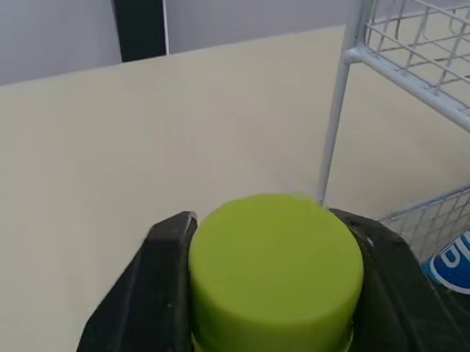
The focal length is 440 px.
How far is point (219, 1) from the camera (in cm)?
63.0
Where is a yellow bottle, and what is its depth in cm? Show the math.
Position in the image: (278, 264)
Endpoints: (194, 324), (349, 320)
Apparent size = √((349 − 194)² + (324 − 320)²) = 155 px
Actual size ≈ 2.6 cm
Distance = focal length × actual size ÷ apparent size = 440 × 2.6 ÷ 155 = 7.4 cm
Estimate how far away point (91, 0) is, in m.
0.572
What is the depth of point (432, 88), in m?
0.134
